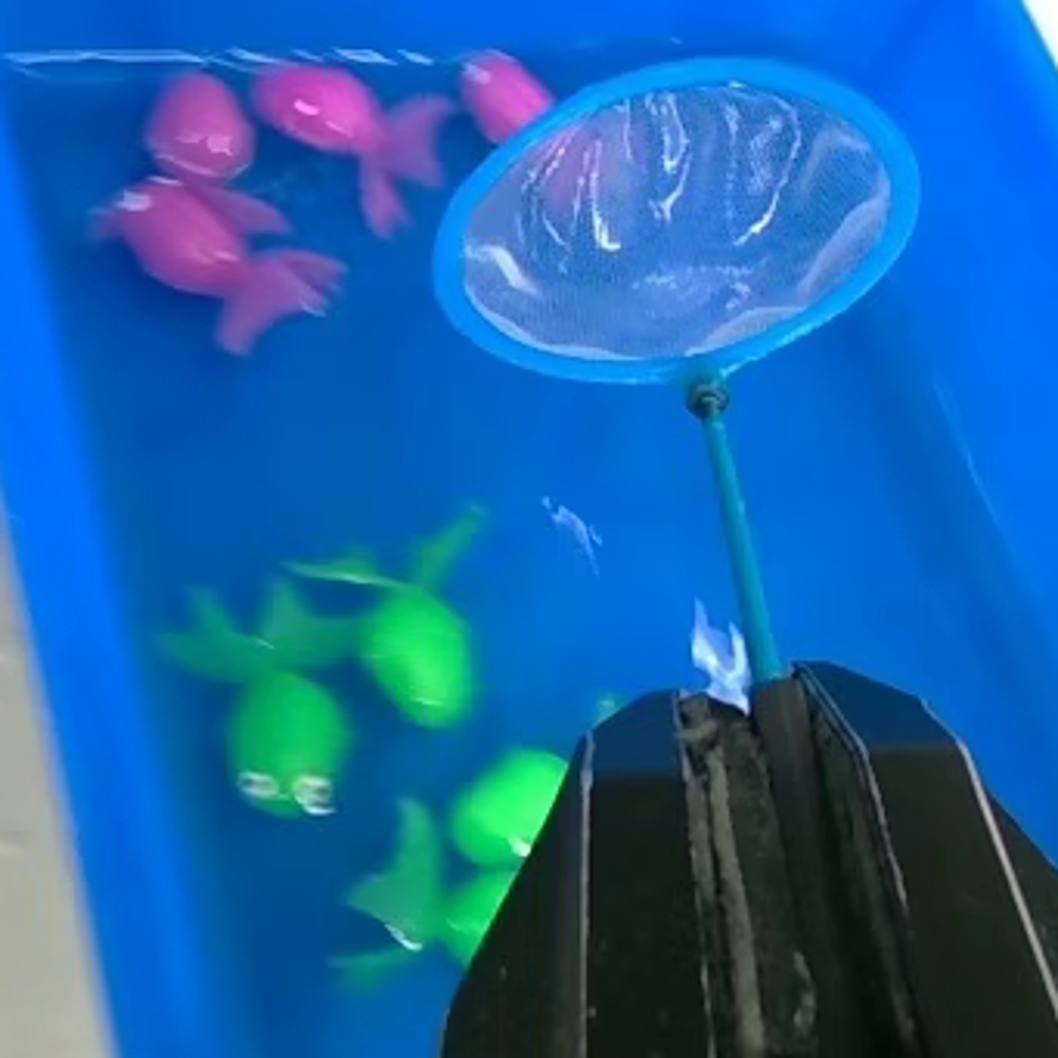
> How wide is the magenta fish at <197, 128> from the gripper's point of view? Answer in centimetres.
Approx. 1.9 cm.
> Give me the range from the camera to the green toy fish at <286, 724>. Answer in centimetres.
Approx. 19.1 cm.
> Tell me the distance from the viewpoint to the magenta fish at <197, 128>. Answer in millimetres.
Approx. 221 mm.
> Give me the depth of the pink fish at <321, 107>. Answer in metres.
Approx. 0.233 m.
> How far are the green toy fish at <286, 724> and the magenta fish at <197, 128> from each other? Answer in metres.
Approx. 0.113 m.
